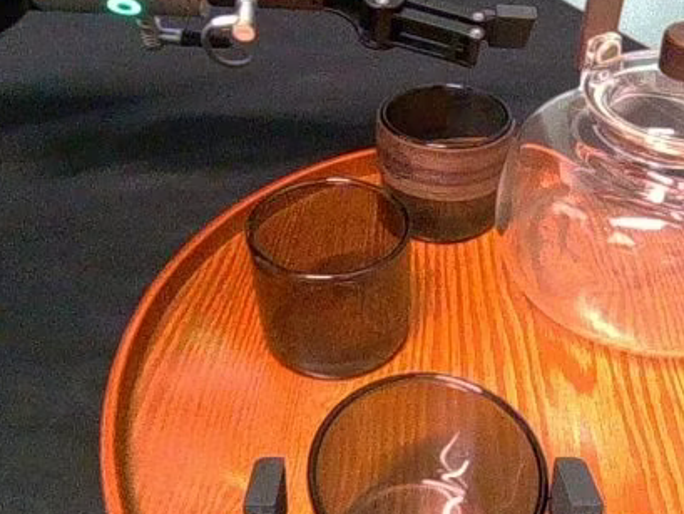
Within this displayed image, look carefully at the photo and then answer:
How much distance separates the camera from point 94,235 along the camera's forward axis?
1.223ft

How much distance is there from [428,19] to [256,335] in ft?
0.517

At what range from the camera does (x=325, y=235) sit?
304mm

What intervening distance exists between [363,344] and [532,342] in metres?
0.078

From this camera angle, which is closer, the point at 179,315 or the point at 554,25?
the point at 179,315

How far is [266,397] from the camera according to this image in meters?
0.271

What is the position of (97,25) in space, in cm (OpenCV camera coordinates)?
(-22.0, -20.9, 62.2)

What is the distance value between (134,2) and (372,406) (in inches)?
8.65

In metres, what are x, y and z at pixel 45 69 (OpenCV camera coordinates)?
(-0.235, -0.149, 0.550)

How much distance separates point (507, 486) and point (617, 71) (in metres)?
0.185

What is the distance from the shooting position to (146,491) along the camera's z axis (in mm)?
239

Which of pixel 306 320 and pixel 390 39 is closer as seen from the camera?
pixel 306 320

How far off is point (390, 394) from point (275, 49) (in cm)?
43.8

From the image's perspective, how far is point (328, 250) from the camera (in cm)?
30.9

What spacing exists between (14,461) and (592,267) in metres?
0.238

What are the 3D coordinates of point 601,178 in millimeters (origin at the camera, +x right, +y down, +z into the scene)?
(102, -31, 252)

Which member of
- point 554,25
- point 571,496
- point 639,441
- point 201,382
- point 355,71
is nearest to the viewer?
point 571,496

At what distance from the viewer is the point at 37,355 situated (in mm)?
304

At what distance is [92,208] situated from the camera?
1.291ft

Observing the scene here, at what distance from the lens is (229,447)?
252 mm

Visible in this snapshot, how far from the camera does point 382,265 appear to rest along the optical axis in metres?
0.245

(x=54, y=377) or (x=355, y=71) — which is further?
(x=355, y=71)

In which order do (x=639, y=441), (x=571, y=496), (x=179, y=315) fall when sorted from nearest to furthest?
(x=571, y=496), (x=639, y=441), (x=179, y=315)
